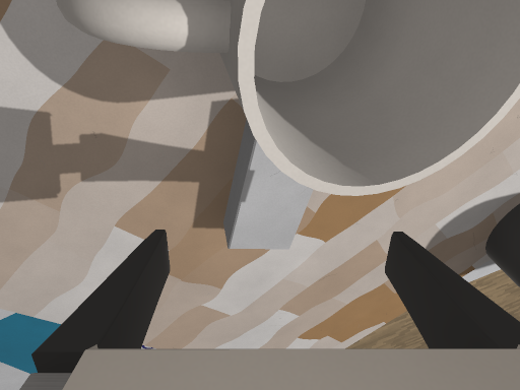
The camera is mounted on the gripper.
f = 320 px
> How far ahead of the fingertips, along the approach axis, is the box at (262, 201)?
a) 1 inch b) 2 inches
b
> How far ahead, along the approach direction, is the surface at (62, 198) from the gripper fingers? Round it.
2 inches.
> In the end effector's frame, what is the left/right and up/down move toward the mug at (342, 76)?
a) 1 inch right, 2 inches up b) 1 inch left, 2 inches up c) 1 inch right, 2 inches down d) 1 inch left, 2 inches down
a
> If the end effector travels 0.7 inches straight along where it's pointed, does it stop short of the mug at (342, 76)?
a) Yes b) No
a
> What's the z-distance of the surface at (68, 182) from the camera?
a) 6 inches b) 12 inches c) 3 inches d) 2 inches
a
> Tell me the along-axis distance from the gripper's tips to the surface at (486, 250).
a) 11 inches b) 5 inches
b
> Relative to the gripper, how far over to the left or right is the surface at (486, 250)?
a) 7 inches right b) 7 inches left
a
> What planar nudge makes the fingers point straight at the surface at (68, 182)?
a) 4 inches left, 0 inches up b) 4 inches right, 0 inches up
a
